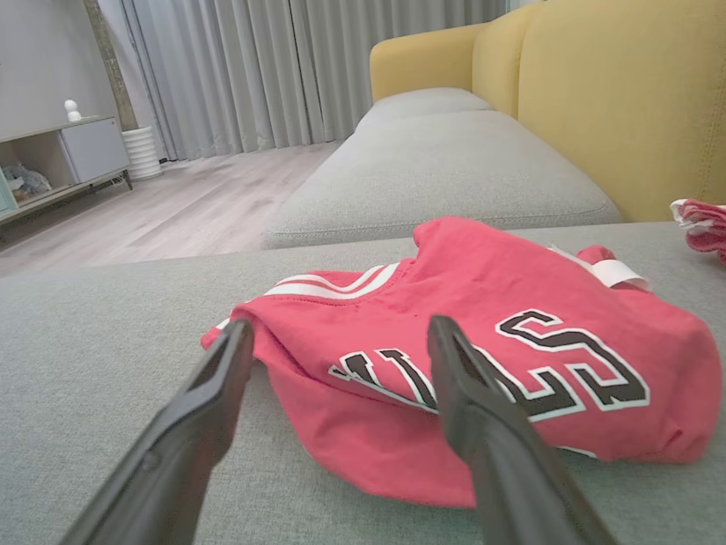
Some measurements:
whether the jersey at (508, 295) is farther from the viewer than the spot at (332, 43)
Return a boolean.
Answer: False
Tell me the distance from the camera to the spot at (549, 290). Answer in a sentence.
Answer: The camera sees the spot at (549, 290) at a depth of 21.7 cm.
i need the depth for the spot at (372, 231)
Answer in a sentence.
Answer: The depth of the spot at (372, 231) is 66.3 cm.
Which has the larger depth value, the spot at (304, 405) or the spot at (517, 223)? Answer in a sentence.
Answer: Looking at the spot at (304, 405) and the spot at (517, 223), the one further back is the spot at (517, 223).
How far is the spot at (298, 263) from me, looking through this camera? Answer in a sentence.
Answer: The camera depth at the spot at (298, 263) is 43.6 cm.
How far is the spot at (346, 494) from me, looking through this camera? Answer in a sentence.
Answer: The distance from the camera to the spot at (346, 494) is 19.5 cm.
